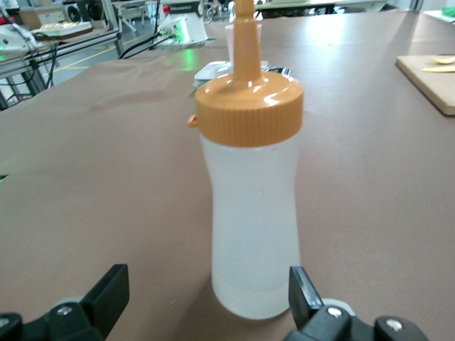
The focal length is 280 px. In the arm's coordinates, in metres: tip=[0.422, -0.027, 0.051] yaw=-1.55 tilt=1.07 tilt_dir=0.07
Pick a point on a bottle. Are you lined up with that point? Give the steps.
Bottle: pixel (252, 206)
Where the gripper would land if it went straight down: (222, 320)
Gap right in the picture ≈ 0.027 m
Gap up in the picture ≈ 0.008 m
Picture right, in the arm's axes = (cos(yaw), sin(yaw)) = (cos(-1.55), sin(-1.55)) = (0.021, -1.000)
Picture up, in the arm's axes = (-sin(yaw), cos(yaw)) = (1.000, 0.021)
Move = gap right · picture right + gap up · picture up = 0.027 · (0.021, -1.000) + 0.008 · (1.000, 0.021) = (0.009, -0.027) m
New position = tip + move = (0.422, -0.027) + (0.009, -0.027) = (0.431, -0.054) m
Length of the move = √(0.009² + (-0.027)²) = 0.028 m
Lined up (within 0.02 m)? 0.028 ≥ 0.02, so no
